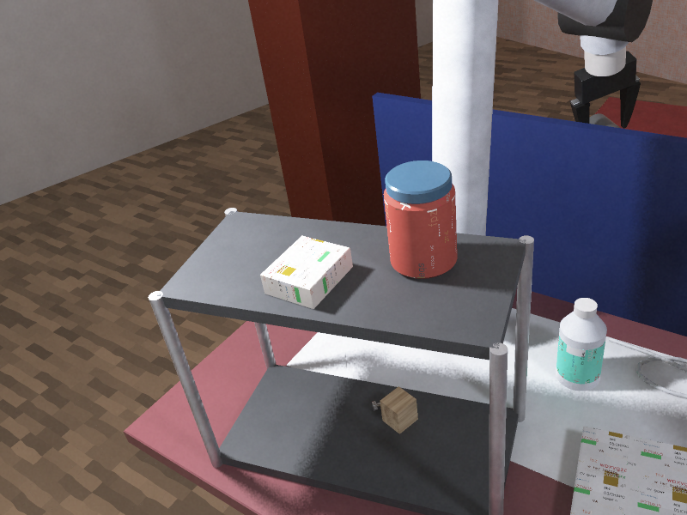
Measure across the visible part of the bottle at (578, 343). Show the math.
Real size ~ 6.0 cm
Edges: (559, 341), (604, 347)
Apparent size = sqrt((604 - 559)**2 + (347 - 341)**2) = 45 px
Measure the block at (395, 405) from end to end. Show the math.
Real size ~ 5.3 cm
Edges: (387, 394), (410, 424)
Apparent size = sqrt((410 - 387)**2 + (424 - 394)**2) = 38 px
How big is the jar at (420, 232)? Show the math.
Real size ~ 12.8 cm
Edges: (418, 160), (422, 278)
Apparent size = sqrt((422 - 418)**2 + (278 - 160)**2) = 118 px
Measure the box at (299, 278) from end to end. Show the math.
Real size ~ 8.9 cm
Edges: (280, 298), (334, 244)
Apparent size = sqrt((334 - 280)**2 + (298 - 244)**2) = 76 px
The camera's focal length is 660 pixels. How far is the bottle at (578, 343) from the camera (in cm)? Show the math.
Distance = focal length * real size / apparent size = 660 * 6.0 / 45 = 88.0 cm
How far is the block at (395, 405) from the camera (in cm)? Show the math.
Distance = focal length * real size / apparent size = 660 * 5.3 / 38 = 92.1 cm
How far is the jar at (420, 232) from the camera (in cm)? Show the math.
Distance = focal length * real size / apparent size = 660 * 12.8 / 118 = 71.6 cm
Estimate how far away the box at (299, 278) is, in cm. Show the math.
Distance = focal length * real size / apparent size = 660 * 8.9 / 76 = 77.3 cm
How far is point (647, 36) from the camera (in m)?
3.381
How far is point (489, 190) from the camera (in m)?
1.329
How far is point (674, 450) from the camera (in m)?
0.843
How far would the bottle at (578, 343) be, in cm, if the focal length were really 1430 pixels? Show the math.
Distance = focal length * real size / apparent size = 1430 * 6.0 / 45 = 190.7 cm
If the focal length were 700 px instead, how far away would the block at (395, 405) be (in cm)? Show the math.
Distance = focal length * real size / apparent size = 700 * 5.3 / 38 = 97.6 cm
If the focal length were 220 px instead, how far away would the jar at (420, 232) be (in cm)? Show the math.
Distance = focal length * real size / apparent size = 220 * 12.8 / 118 = 23.9 cm
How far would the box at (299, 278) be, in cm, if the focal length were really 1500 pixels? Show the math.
Distance = focal length * real size / apparent size = 1500 * 8.9 / 76 = 175.7 cm
